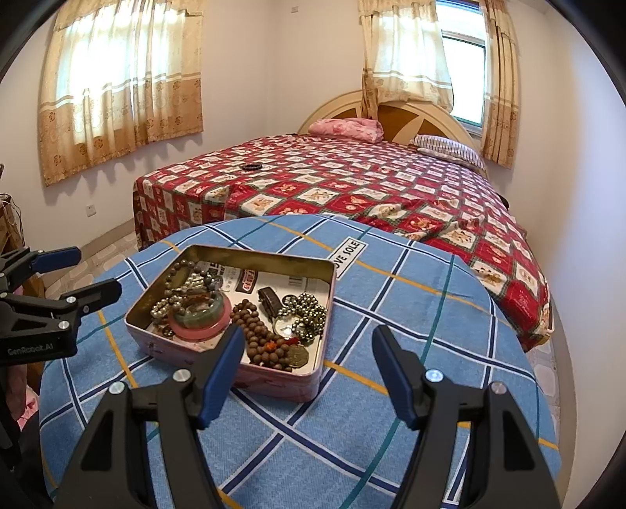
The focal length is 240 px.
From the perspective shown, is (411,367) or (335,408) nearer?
(411,367)

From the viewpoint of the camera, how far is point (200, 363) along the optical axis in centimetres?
7.8

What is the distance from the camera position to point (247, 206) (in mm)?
557

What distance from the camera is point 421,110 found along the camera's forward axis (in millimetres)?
1614

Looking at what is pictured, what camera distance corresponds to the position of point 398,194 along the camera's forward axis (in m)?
0.616

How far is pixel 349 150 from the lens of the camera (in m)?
1.309

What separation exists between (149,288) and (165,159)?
2.064m

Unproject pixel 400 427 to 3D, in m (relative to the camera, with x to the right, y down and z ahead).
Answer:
(0.079, 0.133, 0.156)

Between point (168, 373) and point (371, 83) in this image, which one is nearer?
point (168, 373)

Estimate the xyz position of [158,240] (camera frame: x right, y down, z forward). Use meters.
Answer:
(-0.737, -0.132, 1.036)

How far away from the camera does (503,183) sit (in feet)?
4.948

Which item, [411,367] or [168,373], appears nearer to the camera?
[411,367]

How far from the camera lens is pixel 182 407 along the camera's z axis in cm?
5.7

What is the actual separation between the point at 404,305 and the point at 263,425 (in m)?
0.206

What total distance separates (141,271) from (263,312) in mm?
206

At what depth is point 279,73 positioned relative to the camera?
2085mm

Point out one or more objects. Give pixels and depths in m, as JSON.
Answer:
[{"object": "blue checked tabletop", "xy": [411, 298], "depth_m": 0.280}, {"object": "coin-like pendant", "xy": [298, 355], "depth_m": 0.215}]

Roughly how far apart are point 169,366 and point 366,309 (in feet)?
0.746
